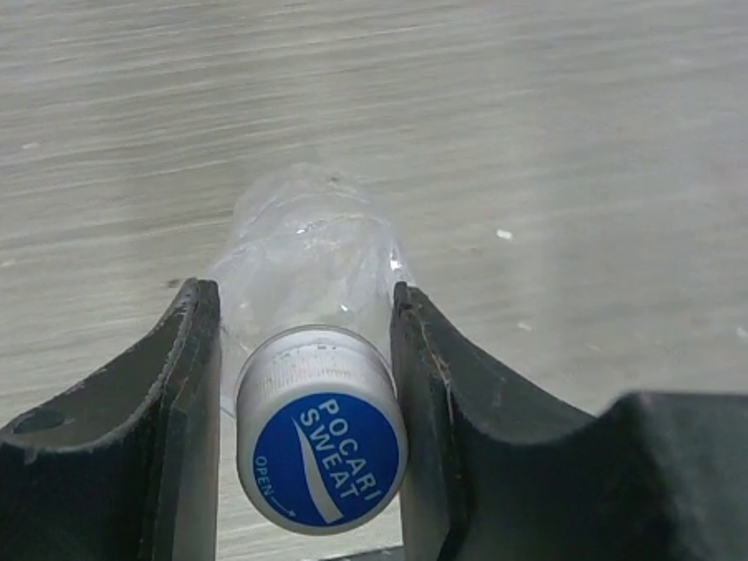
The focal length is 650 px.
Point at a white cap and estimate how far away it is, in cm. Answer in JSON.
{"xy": [321, 449], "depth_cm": 10.7}
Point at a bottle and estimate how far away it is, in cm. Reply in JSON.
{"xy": [318, 366], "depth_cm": 11.0}
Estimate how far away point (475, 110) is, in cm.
42.4
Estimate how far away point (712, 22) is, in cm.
44.1
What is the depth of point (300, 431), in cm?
10.6
